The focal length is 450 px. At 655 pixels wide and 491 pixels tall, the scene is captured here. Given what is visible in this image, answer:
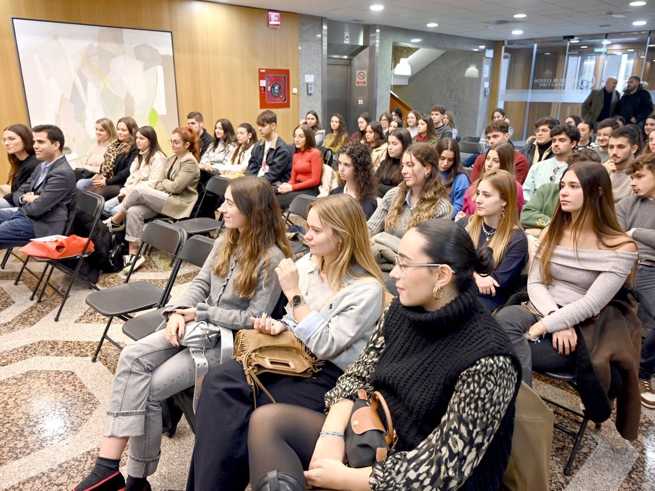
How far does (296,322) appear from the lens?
6.52ft

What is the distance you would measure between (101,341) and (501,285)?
8.40 ft

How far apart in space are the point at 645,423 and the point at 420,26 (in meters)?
10.7

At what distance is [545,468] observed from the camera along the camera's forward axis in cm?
136

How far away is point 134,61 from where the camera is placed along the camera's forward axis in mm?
7454

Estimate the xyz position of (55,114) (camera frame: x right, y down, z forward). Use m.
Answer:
(-4.14, -2.00, 6.82)

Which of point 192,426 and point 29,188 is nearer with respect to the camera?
point 192,426

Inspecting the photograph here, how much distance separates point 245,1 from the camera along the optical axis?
26.3 feet

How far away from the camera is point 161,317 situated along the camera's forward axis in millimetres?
2573

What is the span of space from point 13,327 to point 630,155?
5.22 metres

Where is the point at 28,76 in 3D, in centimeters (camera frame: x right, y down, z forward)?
(-433, -245, 647)

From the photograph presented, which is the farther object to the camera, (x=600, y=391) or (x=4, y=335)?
(x=4, y=335)

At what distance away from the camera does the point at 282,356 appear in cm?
187

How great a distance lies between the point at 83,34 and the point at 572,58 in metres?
12.6

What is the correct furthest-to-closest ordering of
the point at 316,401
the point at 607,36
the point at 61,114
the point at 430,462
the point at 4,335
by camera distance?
the point at 607,36 > the point at 61,114 > the point at 4,335 > the point at 316,401 > the point at 430,462

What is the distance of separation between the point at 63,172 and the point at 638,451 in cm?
471

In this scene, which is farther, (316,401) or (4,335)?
(4,335)

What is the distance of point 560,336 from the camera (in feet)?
6.92

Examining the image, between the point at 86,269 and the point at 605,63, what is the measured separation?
548 inches

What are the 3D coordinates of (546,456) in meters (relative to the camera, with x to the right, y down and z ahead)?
(0.66, 0.64, 1.37)

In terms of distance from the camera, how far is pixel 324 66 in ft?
33.0

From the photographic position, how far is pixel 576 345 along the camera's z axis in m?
2.08

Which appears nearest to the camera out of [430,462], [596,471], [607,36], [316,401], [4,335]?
[430,462]
